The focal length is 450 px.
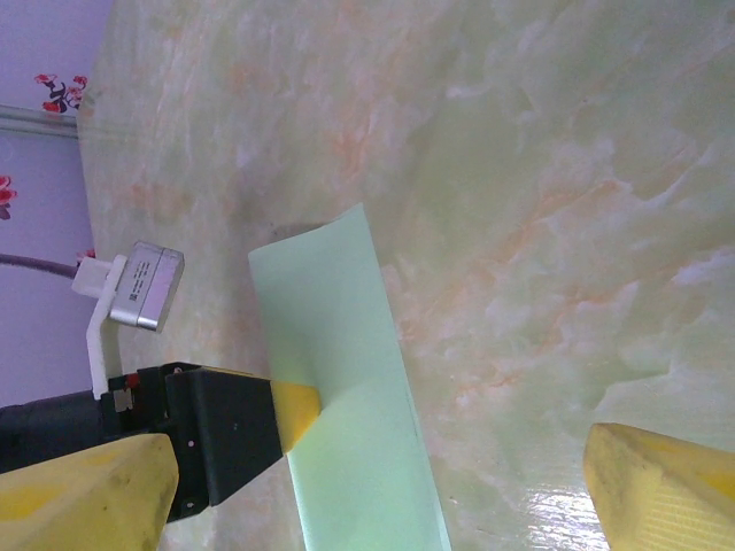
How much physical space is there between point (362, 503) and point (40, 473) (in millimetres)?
201

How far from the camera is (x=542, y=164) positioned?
15.8 cm

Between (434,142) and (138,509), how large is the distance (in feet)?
0.543

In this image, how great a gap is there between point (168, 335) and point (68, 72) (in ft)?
1.536

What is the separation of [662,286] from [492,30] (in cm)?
11.1

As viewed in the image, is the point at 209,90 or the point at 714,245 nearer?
the point at 714,245

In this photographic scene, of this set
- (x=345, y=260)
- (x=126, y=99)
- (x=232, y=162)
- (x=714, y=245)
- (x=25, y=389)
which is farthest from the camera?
(x=25, y=389)

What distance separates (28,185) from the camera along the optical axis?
70.4cm

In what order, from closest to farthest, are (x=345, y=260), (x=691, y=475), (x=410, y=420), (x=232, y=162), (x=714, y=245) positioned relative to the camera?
1. (x=691, y=475)
2. (x=714, y=245)
3. (x=410, y=420)
4. (x=345, y=260)
5. (x=232, y=162)

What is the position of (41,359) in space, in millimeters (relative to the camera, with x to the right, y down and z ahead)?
(-490, 125, 659)

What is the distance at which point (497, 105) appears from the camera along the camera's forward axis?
169 mm

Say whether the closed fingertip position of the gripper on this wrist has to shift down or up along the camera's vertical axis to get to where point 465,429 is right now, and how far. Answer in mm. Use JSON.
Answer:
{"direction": "down", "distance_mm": 29}

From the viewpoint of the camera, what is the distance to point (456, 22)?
0.590 feet

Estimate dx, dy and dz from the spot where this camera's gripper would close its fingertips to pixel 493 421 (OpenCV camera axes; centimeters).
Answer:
(4.8, 2.3, 8.8)

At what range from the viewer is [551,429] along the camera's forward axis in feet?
0.532

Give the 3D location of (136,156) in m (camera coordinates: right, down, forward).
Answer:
(-0.260, -0.132, 0.491)

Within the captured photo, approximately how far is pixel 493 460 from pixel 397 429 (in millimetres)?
54

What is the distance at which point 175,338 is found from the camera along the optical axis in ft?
1.445

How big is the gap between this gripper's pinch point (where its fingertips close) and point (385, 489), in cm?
15.7

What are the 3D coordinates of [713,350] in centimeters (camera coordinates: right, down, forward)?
(9.7, 2.1, 12.5)

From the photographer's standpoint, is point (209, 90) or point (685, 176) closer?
point (685, 176)

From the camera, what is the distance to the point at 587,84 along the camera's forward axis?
0.145 m

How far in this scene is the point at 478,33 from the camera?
17.3cm

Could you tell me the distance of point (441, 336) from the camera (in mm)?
197

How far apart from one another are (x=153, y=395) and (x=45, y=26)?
59.8 cm

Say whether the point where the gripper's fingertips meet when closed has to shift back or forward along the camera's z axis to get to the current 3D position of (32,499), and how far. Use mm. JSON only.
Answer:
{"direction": "back", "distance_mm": 22}

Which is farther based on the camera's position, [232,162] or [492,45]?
[232,162]
